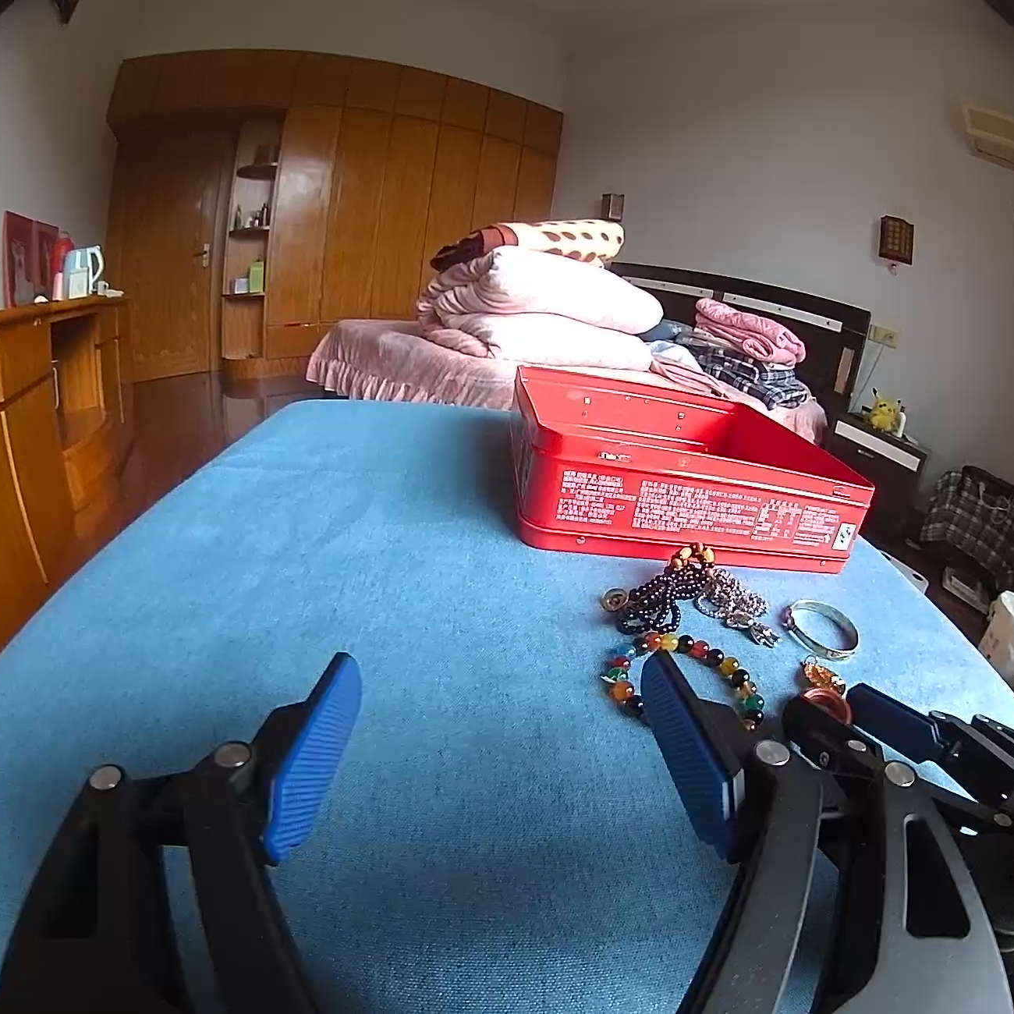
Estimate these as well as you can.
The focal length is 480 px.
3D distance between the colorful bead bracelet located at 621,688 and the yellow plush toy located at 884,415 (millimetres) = 2277
